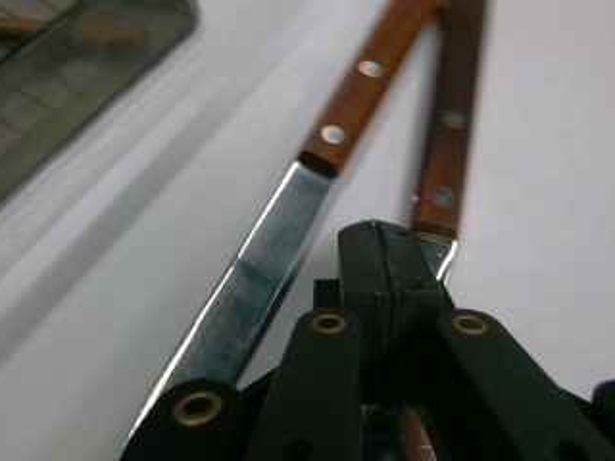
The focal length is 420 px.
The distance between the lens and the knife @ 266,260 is 11.1 cm.
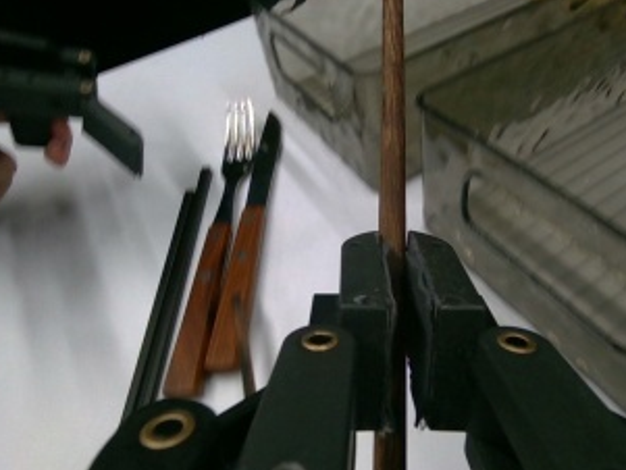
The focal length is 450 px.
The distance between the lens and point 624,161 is 23.7 cm.
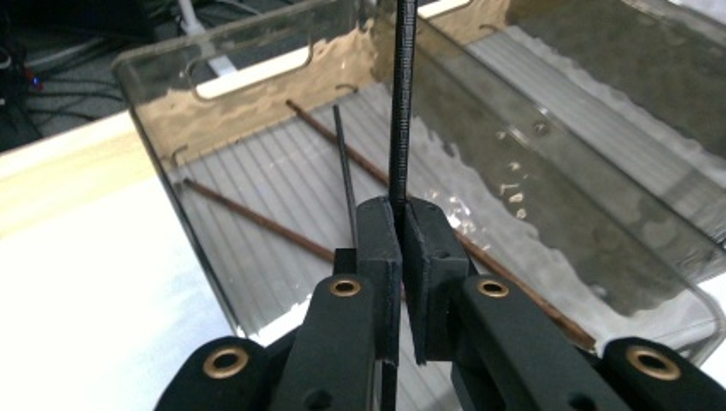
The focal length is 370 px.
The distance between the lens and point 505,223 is 21.9 cm.
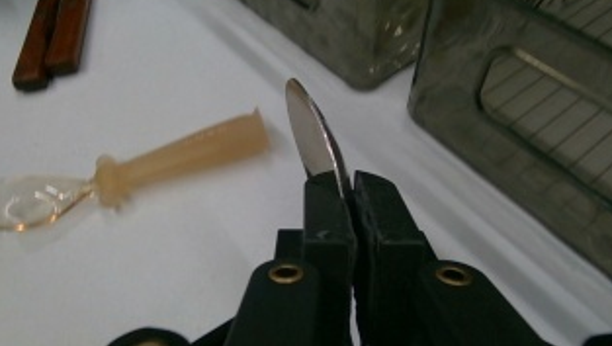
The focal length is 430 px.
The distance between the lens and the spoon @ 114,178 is 18.5 cm.
